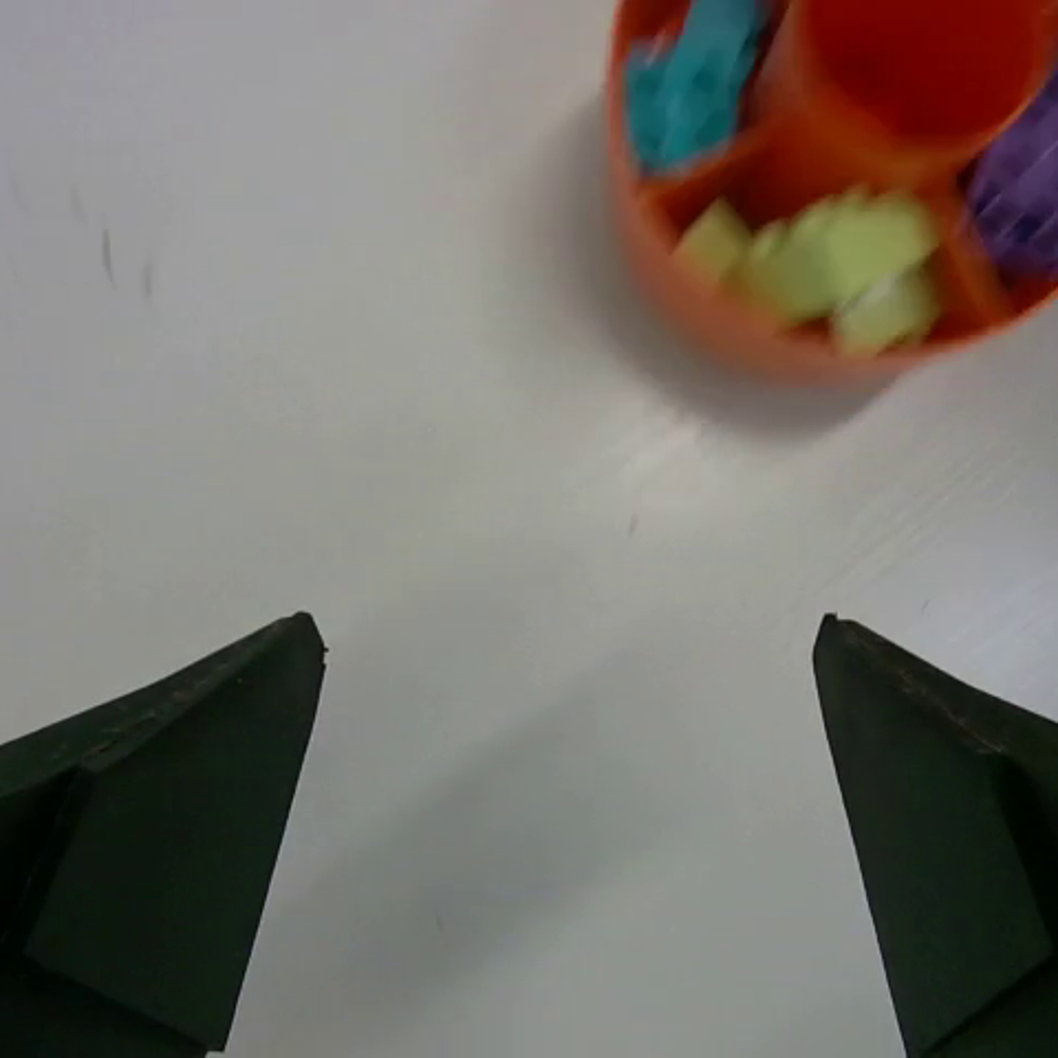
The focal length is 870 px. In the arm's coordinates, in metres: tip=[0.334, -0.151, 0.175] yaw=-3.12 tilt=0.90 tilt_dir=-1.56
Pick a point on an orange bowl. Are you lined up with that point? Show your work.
Orange bowl: at (823, 133)
Going straight down, the gripper lands at: (576, 591)
Error right in the image: about 0.064 m
Error up in the image: about 0.119 m
Image right, in the arm's axes = (cos(yaw), sin(yaw)) = (cos(-3.12), sin(-3.12)) = (-1.000, -0.022)
Image up, in the arm's axes = (-sin(yaw), cos(yaw)) = (0.022, -1.000)
Move = error right * image right + error up * image up = 0.064 * (-1.000, -0.022) + 0.119 * (0.022, -1.000) = (-0.061, -0.120) m
Target = tip + move = (0.334, -0.151) + (-0.061, -0.120) = (0.273, -0.271) m
Distance to move = sqrt((-0.061)^2 + (-0.120)^2) = 0.135 m
Lined up (within 0.02 m)? 0.135 >= 0.02, so no
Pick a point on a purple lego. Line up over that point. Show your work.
Purple lego: at (1032, 188)
Going straight down, the gripper lands at: (576, 591)
Error right in the image: about 0.127 m
Error up in the image: about 0.114 m
Image right, in the arm's axes = (cos(yaw), sin(yaw)) = (cos(-3.12), sin(-3.12)) = (-1.000, -0.022)
Image up, in the arm's axes = (-sin(yaw), cos(yaw)) = (0.022, -1.000)
Move = error right * image right + error up * image up = 0.127 * (-1.000, -0.022) + 0.114 * (0.022, -1.000) = (-0.124, -0.117) m
Target = tip + move = (0.334, -0.151) + (-0.124, -0.117) = (0.210, -0.268) m
Distance to move = sqrt((-0.124)^2 + (-0.117)^2) = 0.170 m
Already lined up (within 0.02 m)? 0.170 >= 0.02, so no
